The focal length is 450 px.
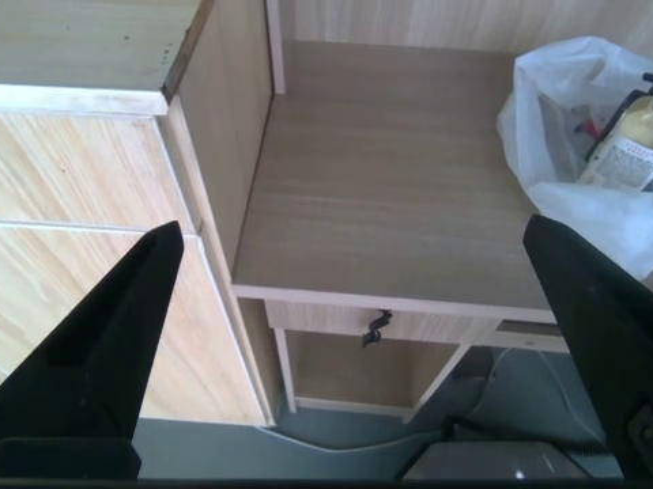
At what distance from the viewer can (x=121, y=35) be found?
307 millimetres

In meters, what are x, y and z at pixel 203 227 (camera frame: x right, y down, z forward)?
(-0.112, -0.014, 0.406)

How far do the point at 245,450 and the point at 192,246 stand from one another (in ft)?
2.671

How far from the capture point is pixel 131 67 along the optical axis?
0.287 m

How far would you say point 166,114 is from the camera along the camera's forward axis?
0.285 meters

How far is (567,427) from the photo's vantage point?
1.117 meters

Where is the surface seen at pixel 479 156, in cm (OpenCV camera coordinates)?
(20.5, -11.8, 62.7)

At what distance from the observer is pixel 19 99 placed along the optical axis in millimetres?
283

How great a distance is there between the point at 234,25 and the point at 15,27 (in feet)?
0.618

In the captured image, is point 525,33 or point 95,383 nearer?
point 95,383

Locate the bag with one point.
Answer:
(584,177)

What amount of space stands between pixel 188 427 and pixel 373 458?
450 mm

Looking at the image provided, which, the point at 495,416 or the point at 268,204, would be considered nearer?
the point at 268,204

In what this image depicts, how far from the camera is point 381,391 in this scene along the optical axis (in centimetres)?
104.3

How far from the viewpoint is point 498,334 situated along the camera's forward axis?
595mm

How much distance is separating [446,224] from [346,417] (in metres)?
0.721

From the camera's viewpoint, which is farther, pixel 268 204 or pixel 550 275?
pixel 268 204

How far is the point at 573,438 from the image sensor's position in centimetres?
110.3
